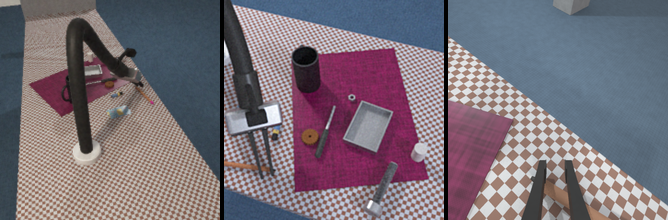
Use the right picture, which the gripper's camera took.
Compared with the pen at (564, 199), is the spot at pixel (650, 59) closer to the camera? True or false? false
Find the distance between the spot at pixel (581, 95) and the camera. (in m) 1.23
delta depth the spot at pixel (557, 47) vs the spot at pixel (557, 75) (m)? 0.21
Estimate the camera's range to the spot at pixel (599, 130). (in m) 1.08
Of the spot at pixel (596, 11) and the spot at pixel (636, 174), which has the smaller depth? spot at pixel (636, 174)
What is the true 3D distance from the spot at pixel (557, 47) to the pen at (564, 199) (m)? 1.53
